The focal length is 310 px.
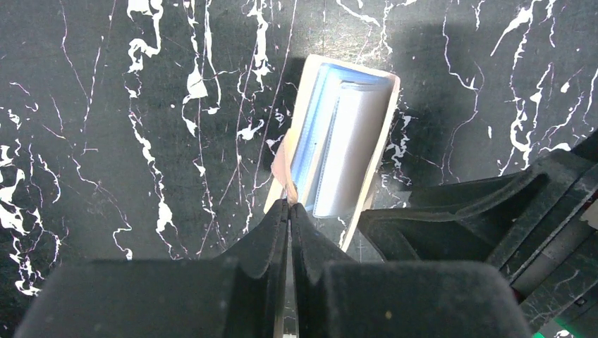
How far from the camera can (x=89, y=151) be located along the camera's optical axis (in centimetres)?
22.6

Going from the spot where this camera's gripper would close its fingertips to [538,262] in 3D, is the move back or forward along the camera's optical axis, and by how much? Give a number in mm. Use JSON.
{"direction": "back", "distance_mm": 31}

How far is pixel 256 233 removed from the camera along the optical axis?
102 millimetres

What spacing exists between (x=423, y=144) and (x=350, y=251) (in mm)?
108

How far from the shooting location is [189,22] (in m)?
0.198

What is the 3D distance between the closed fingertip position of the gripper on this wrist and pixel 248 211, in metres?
0.106

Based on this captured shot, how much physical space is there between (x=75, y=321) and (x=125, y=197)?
0.784 ft

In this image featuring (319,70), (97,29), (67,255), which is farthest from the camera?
(67,255)

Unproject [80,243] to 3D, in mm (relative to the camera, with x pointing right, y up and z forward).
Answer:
(-179, -60, 254)

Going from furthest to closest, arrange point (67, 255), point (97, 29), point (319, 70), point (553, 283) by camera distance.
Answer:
point (67, 255), point (97, 29), point (319, 70), point (553, 283)

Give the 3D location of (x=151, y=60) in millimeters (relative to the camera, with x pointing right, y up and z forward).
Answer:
(-97, 76, 206)

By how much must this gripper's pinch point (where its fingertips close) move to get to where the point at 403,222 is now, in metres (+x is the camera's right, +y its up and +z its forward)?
(0.064, -0.011, 0.020)

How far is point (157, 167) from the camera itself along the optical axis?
0.764 ft

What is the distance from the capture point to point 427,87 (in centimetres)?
21.9

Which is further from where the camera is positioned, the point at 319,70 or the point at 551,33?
the point at 551,33

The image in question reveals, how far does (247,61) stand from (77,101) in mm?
124

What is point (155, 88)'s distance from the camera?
0.696 ft

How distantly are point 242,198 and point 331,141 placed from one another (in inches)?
3.73

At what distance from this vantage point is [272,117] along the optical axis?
0.731ft

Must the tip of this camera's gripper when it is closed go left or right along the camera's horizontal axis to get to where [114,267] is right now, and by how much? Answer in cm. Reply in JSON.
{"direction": "left", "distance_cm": 1.7}

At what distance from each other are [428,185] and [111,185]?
252 mm

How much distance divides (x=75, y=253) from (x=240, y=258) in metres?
0.252

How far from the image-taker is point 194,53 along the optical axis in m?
0.205

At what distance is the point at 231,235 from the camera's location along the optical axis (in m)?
0.256

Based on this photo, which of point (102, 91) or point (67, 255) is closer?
point (102, 91)

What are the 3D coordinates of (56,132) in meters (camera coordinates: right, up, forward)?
(-0.173, 0.029, 0.220)
